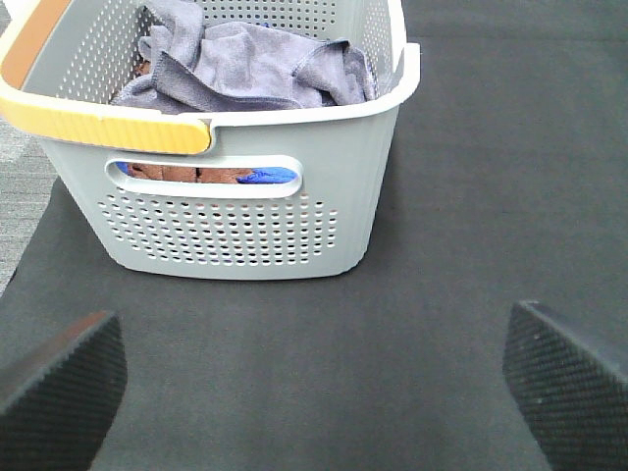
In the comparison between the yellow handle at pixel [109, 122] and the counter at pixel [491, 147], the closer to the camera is the yellow handle.
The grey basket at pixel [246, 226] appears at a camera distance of 344 millimetres.
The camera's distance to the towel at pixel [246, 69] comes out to 492 millimetres.
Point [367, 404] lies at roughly 353 millimetres from the camera.
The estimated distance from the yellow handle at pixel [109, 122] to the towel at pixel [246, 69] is 252 millimetres.
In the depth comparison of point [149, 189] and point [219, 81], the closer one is point [149, 189].
